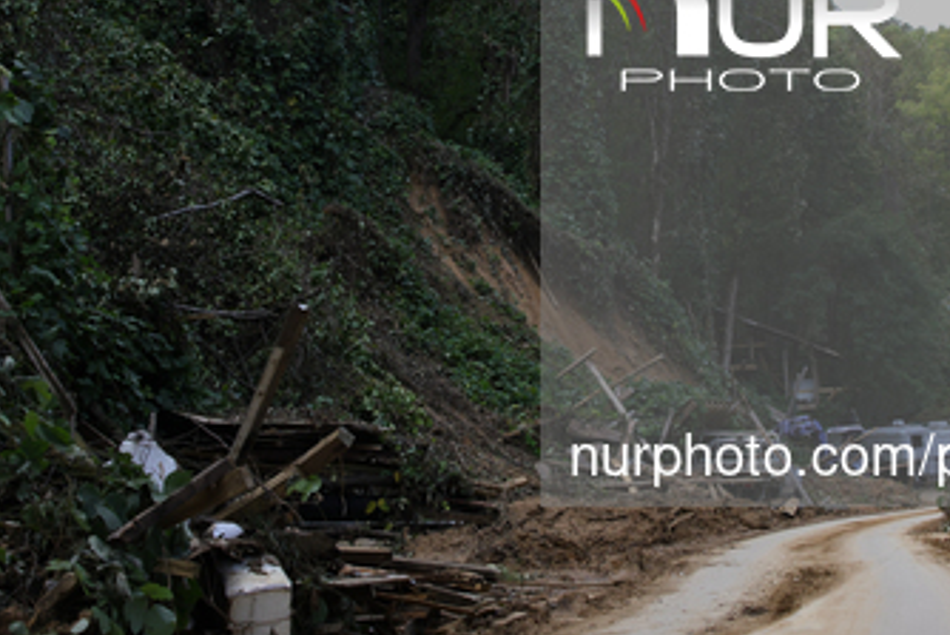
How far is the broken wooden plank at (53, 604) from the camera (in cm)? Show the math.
Edge pixels: (75, 573), (27, 627)
True size ~ 35.8 cm
Size in the image = sqrt((75 - 27)**2 + (627 - 573)**2) = 72 px
Focal length ~ 1140 px
Depth = focal length * true size / size in the image = 1140 * 35.8 / 72 = 566.8 cm
